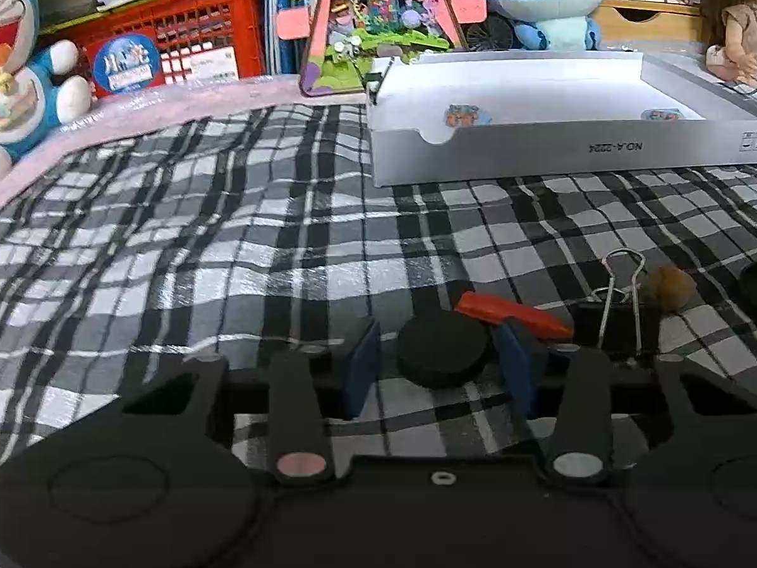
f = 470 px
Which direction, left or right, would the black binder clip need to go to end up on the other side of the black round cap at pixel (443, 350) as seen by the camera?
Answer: Left
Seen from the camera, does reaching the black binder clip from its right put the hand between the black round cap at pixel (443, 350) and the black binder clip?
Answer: No
